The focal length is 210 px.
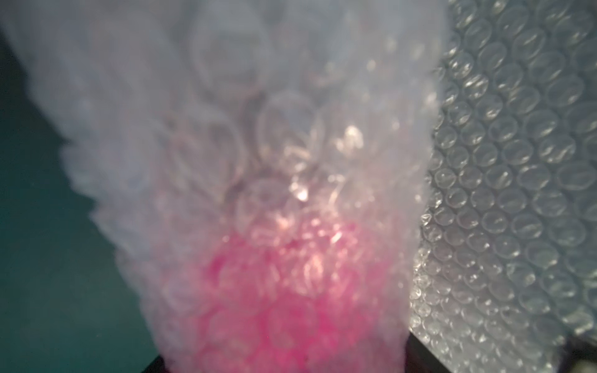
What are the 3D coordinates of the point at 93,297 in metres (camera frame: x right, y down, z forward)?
(-0.122, 0.060, 0.125)

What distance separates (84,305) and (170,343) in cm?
10.1

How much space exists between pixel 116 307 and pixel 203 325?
0.329 feet

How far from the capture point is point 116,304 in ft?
0.416

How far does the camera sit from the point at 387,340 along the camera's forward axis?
82mm

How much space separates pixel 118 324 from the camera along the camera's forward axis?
13.0 centimetres

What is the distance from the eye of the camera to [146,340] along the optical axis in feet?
0.441

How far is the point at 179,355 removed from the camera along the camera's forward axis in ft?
0.236

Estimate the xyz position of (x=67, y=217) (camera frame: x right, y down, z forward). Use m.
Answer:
(-0.122, 0.013, 0.111)

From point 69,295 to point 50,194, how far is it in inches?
2.30

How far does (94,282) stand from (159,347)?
0.280ft

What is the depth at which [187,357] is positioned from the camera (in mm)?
74

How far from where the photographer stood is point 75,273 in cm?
12.0

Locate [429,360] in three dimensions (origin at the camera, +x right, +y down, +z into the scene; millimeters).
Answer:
(43, 50, 66)

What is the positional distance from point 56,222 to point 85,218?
0.016 m

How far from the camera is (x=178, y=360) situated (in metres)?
0.069

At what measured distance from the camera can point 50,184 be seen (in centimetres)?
10.7
